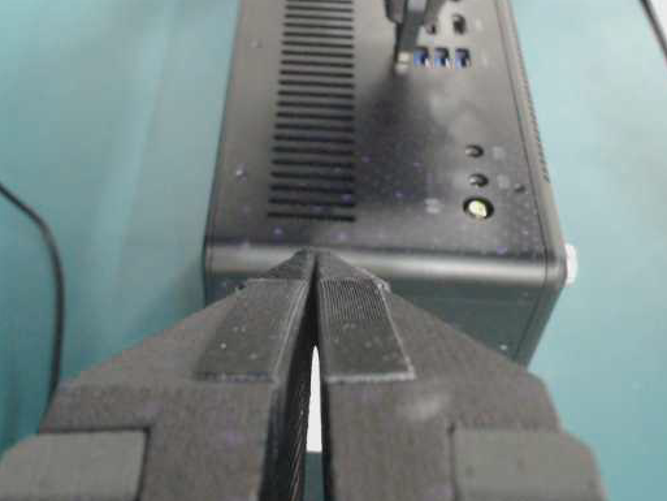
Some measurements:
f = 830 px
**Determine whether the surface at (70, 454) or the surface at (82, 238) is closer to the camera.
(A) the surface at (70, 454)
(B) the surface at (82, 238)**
(A) the surface at (70, 454)

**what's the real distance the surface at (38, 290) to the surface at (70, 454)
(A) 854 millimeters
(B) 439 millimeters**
(B) 439 millimeters

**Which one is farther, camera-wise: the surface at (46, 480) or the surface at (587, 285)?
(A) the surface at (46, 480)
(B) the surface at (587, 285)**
(B) the surface at (587, 285)

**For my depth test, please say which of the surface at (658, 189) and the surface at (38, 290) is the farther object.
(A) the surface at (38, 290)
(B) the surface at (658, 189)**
(B) the surface at (658, 189)

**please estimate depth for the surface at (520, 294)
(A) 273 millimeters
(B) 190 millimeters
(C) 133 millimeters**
(A) 273 millimeters

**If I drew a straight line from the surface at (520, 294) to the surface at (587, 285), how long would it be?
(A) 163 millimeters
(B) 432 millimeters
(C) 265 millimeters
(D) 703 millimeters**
(C) 265 millimeters

